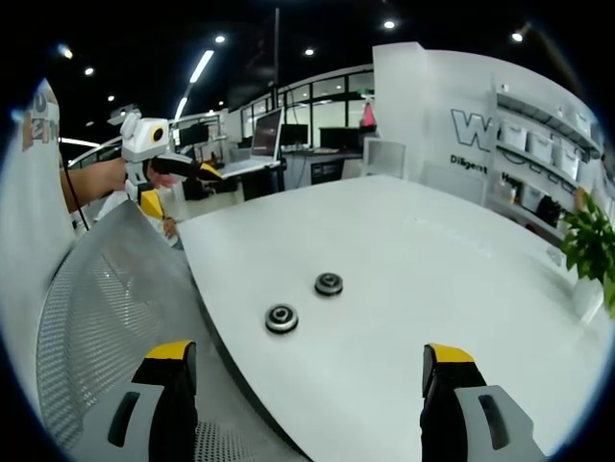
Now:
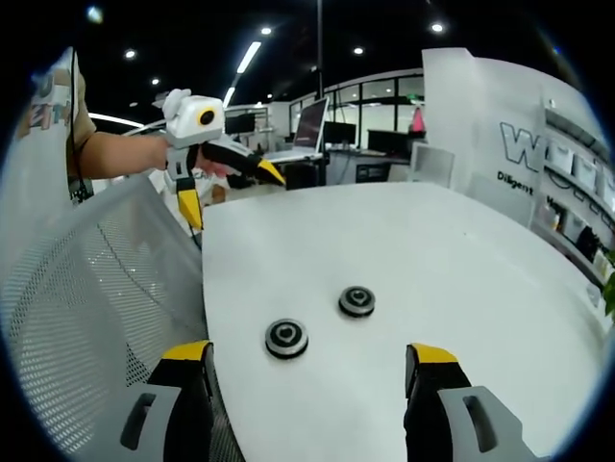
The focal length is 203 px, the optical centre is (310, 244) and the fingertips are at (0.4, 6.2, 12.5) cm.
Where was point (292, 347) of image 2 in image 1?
[287, 323]
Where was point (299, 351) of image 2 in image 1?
[292, 326]
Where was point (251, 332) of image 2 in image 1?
[251, 319]
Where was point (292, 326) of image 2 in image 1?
[285, 309]
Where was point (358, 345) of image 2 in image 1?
[336, 316]
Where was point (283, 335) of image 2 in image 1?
[279, 315]
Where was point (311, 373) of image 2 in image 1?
[305, 341]
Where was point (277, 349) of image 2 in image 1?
[275, 327]
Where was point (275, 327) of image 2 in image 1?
[272, 311]
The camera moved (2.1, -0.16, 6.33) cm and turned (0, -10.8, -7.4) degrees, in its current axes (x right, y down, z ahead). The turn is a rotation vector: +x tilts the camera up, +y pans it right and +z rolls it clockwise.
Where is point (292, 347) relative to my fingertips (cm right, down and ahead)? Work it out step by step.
Match in image 1: (287, 323)
Lens distortion: too large to triangulate
Estimated depth ~ 16.8 cm
Right of the camera ~ -1.6 cm
Down from the camera ~ 9.3 cm
From the fingertips = (right, down, depth) - fingertips = (-1.6, 9.3, 16.8) - (0.4, 6.2, 12.5) = (-2.0, 3.1, 4.3) cm
Would the fingertips close on that exact spot? no
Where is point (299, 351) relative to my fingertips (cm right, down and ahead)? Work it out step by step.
Match in image 1: (292, 326)
Lens distortion: too large to triangulate
Estimated depth ~ 17.0 cm
Right of the camera ~ -1.0 cm
Down from the camera ~ 9.9 cm
From the fingertips = (right, down, depth) - fingertips = (-1.0, 9.9, 17.0) - (0.4, 6.2, 12.5) = (-1.4, 3.7, 4.5) cm
Would the fingertips close on that exact spot? no
